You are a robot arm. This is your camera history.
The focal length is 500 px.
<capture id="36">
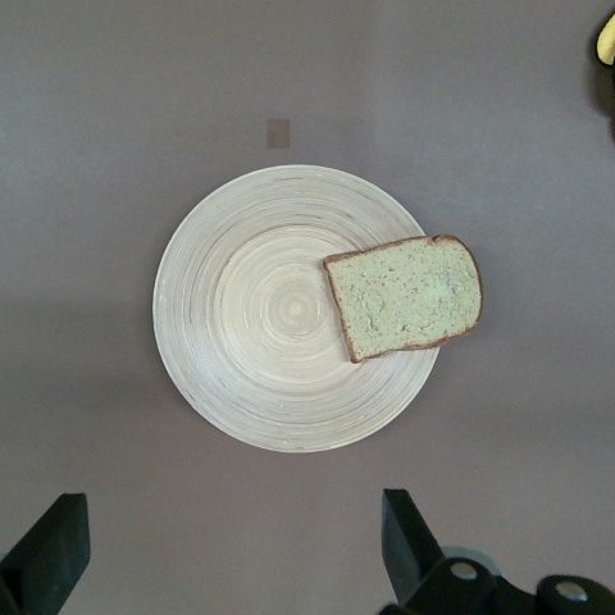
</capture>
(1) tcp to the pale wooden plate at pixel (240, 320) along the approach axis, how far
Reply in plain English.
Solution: Approximately 38 cm.
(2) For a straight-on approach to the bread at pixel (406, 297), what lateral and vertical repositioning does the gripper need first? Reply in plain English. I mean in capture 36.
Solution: Just 15 cm right and 5 cm up.
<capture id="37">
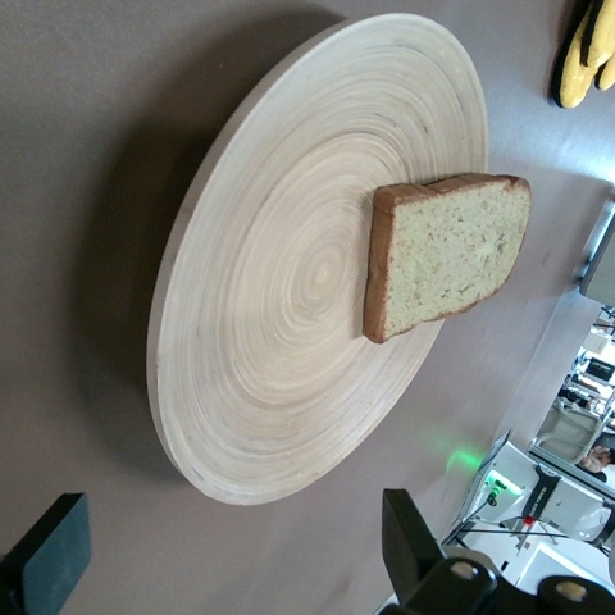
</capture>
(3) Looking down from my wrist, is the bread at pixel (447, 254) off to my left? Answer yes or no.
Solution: no
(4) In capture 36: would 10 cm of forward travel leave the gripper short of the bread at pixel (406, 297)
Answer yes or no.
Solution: yes
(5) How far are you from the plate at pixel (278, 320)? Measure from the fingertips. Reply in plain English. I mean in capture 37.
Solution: About 16 cm.
